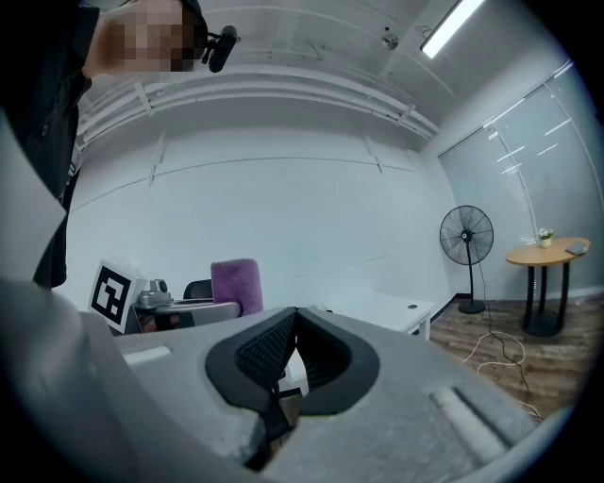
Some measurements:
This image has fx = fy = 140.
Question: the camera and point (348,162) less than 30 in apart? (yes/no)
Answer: no

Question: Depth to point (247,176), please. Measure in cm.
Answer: ~110.0 cm

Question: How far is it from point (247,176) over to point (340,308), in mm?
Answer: ~1281 mm

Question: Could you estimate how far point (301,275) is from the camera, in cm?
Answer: ~107.5 cm

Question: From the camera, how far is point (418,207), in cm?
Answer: ~151.0 cm

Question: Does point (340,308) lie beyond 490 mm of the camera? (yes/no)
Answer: yes

